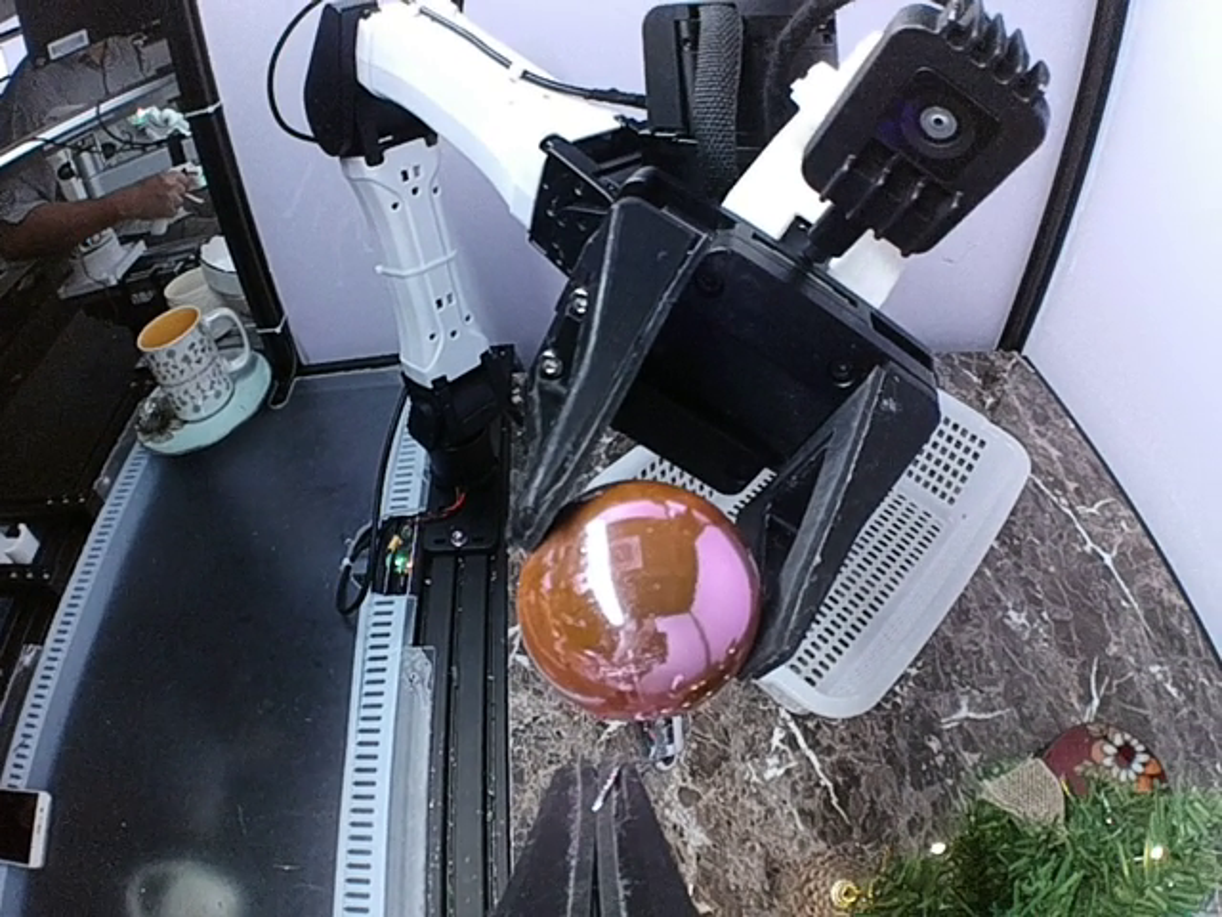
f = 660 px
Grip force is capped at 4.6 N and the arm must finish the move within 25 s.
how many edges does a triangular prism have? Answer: Nine edges
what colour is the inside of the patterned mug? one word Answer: Orange
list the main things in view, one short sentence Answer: There's a black and white robot arm, a shiny ball, a perforated plastic basket, a patterned mug on a saucer, a phone and some green garland.
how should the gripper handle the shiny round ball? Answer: Grip it evenly on both sides with light force, since the smooth surface could slip.
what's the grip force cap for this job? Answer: The grip force is capped at 4.6 N.
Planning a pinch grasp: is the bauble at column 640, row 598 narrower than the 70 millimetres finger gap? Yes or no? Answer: Yes.
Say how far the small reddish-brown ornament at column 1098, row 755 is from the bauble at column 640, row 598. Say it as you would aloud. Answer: Five hundred forty-nine millimetres.
